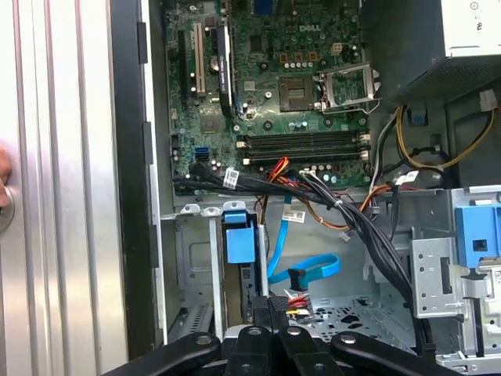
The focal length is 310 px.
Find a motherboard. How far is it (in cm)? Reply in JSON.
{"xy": [272, 81], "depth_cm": 38.5}
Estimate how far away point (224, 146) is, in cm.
38.1
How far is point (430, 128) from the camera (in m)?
0.396
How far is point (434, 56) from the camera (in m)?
0.260
